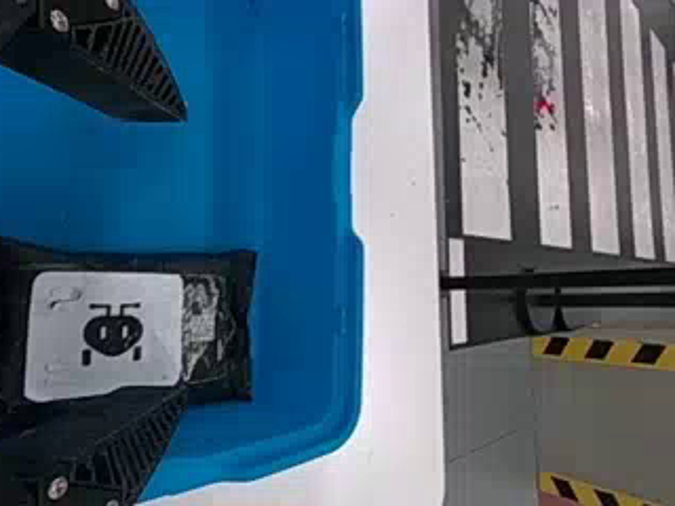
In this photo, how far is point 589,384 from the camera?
1905 millimetres

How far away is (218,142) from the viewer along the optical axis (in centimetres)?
29.5

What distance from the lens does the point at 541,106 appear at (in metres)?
2.413

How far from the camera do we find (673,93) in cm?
461.6

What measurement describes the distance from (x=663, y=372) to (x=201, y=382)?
2017mm

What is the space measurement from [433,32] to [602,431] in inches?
69.96

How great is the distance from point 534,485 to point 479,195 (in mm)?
1343

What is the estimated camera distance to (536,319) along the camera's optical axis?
209.7 cm

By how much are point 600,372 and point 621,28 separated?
3.057 metres

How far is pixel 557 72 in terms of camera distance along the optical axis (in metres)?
2.600

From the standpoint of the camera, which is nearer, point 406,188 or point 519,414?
point 406,188

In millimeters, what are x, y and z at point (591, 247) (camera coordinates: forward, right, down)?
(2735, 1557, -32)

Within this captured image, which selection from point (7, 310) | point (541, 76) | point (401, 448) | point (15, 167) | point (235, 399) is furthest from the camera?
point (541, 76)

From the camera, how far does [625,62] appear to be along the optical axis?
3.546 meters

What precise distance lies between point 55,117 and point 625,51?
4.431 m

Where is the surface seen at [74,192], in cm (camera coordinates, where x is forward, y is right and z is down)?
(23.5, -13.2, -3.0)

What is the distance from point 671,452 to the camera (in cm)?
167.4

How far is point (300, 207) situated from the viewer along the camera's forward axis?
0.925ft

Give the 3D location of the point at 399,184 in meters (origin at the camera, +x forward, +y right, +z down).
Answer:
(0.410, 0.056, -0.062)

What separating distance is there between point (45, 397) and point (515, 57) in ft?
8.285

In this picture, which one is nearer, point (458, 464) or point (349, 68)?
point (349, 68)

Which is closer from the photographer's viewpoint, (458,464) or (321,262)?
(321,262)

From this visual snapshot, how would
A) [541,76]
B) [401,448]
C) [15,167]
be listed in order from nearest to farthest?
[15,167] < [401,448] < [541,76]
